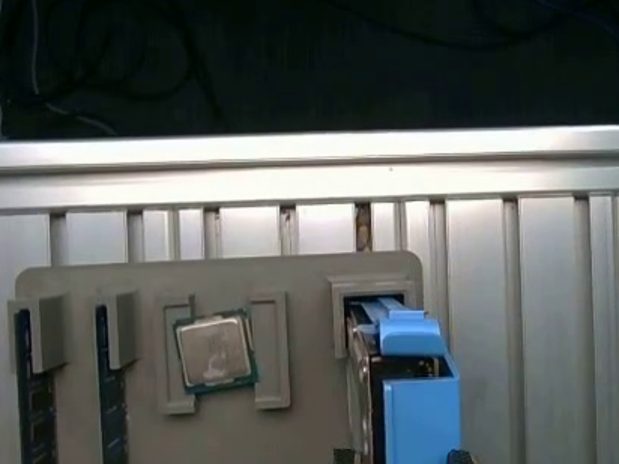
If this photo were flipped top-to-bottom, on which side would the processor chip at (x=214, y=344) appear, right or left?
=> left
To push the processor chip at (x=214, y=344) off the farther of the photo's left and right edges, which side of it do I poke, left or right?
=> left
